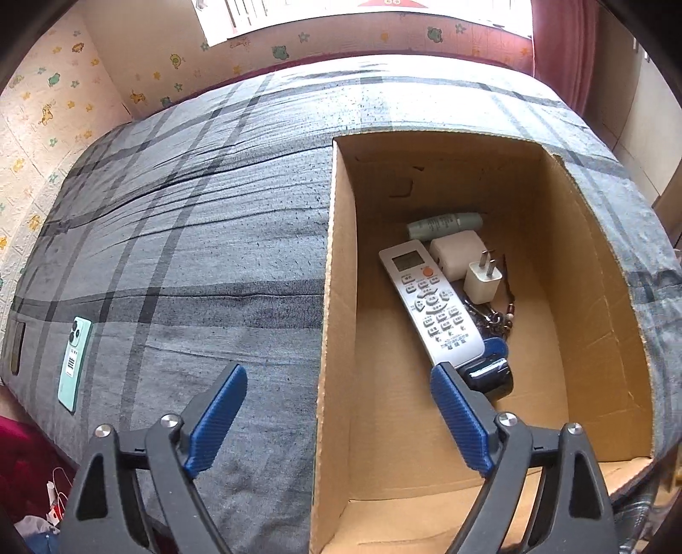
- How far away from the viewer does the spot at (525, 430) sit?
- The spot at (525, 430) is at a depth of 0.059 meters.
- Please report the distance between the lens and the spot at (244, 423).
- The range from the camera to the spot at (244, 423) is 0.207 meters.
- How far is the spot at (308, 224) beyond the spot at (406, 445) as seen from the camera?
- Relative to the spot at (406, 445), the spot at (308, 224) is further back by 0.125 meters.
- Distance from the spot at (149, 390) to the spot at (406, 445)?
- The segment joining the spot at (406, 445) and the spot at (149, 390) has a length of 0.276 meters.
